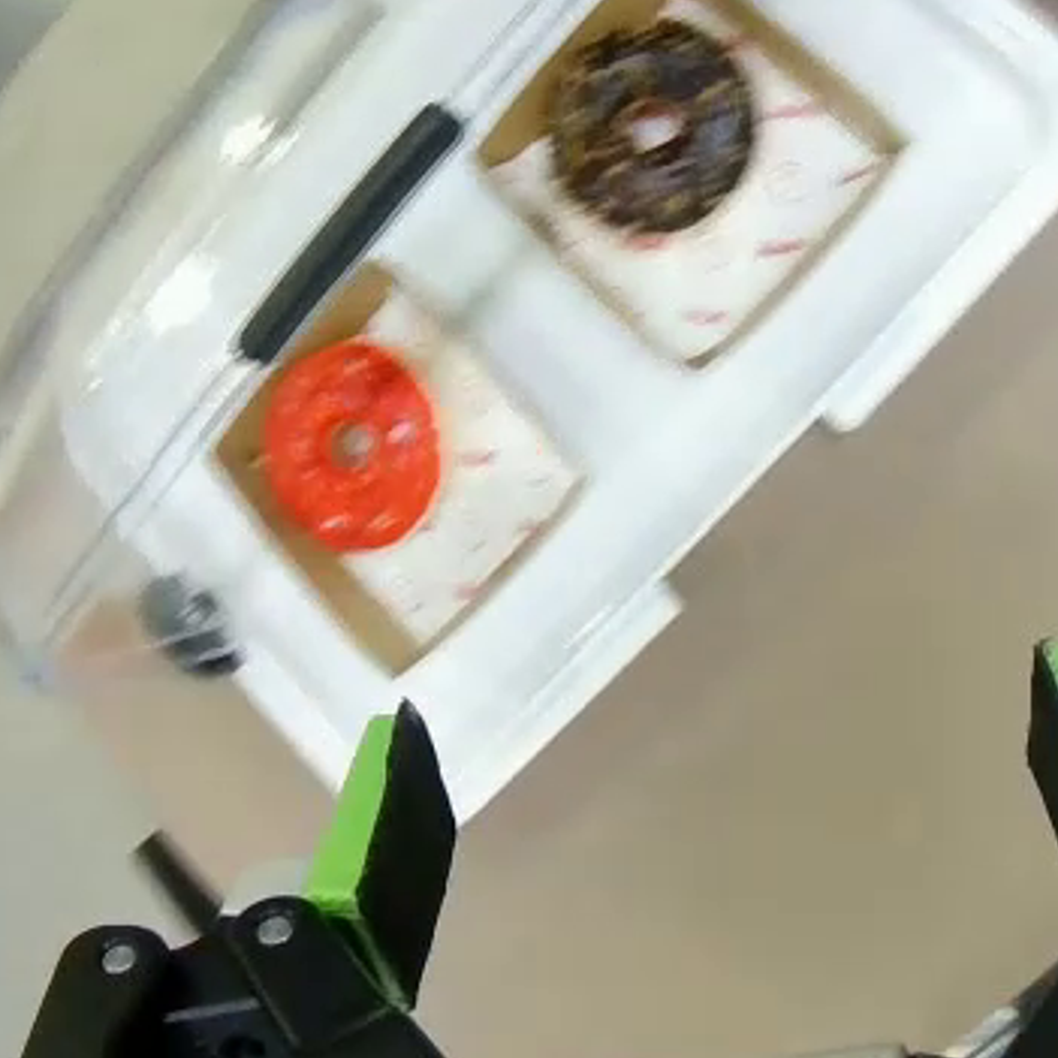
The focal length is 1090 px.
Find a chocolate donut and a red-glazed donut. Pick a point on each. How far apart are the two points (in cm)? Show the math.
Chocolate donut: at (649, 103), depth ≈ 45.9 cm
Red-glazed donut: at (348, 417), depth ≈ 46.4 cm
Offset in the image plane ≈ 18.7 cm
Depth offset = 46.4 - 45.9 = 0.5 cm
Straight-line distance = √(offset in the image plane² + depth offset²) = √(18.7² + 0.5²) = 18.7 cm
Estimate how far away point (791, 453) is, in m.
0.467
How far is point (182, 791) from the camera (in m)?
0.459
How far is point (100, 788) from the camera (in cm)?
130.7
